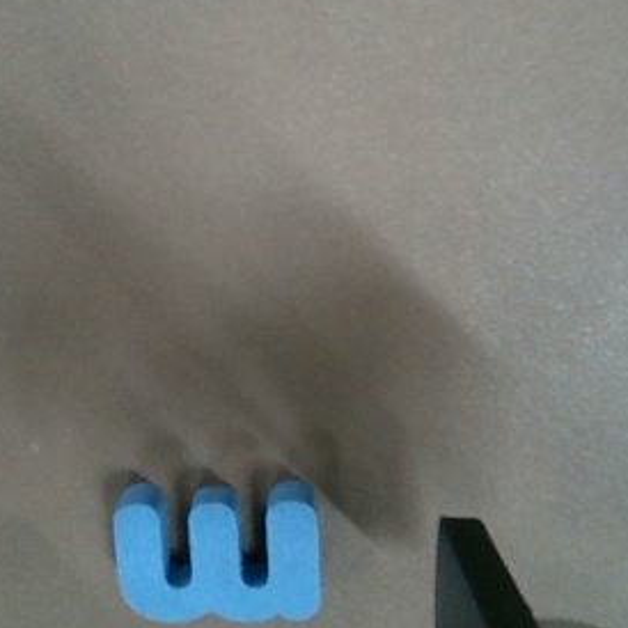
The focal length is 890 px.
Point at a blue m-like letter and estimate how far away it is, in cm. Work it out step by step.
Pixel: (223, 583)
Endpoints: (116, 555), (320, 549)
Size in the image = sqrt((320 - 116)^2 + (555 - 549)^2) = 204 px
Actual size ≈ 3.6 cm
Depth = focal length * actual size / size in the image = 890 * 3.6 / 204 = 15.7 cm
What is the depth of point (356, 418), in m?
0.158
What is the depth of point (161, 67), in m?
0.146
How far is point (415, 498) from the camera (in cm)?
16.1
